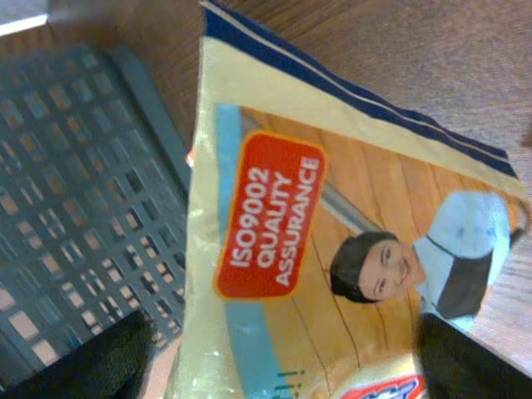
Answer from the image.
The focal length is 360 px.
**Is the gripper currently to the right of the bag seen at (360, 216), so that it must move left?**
no

